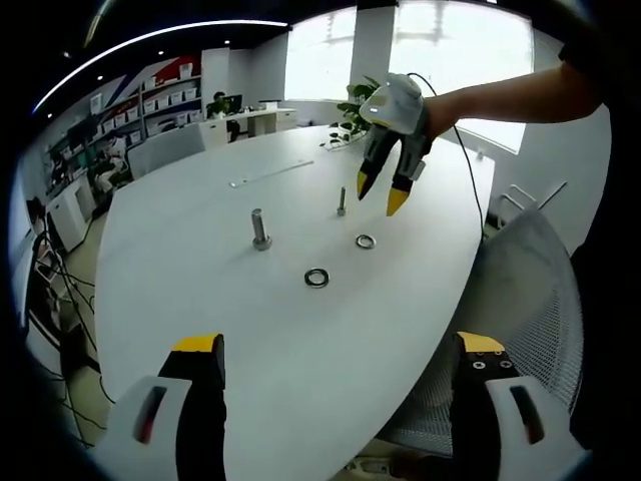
how far is point (337, 208) from point (415, 395) in real life
Answer: About 14.6 inches.
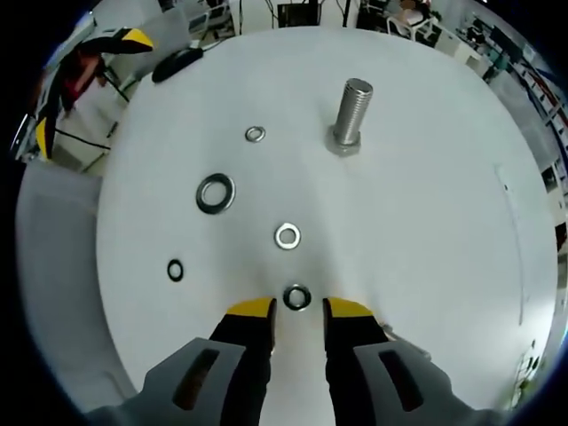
how far is point (149, 207) from point (283, 146) in real life
Answer: About 5.5 inches.
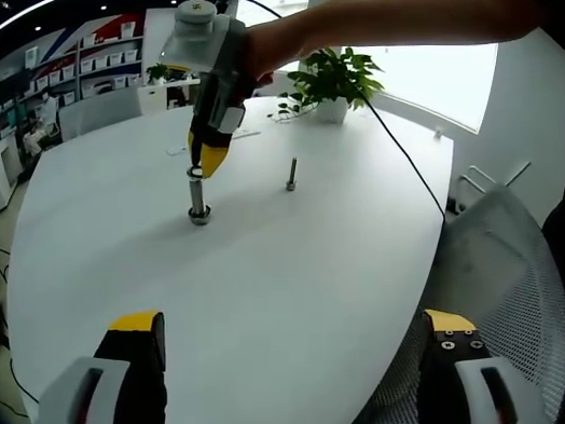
how far is point (400, 133) from point (421, 275) in real life
Answer: About 41.2 inches.
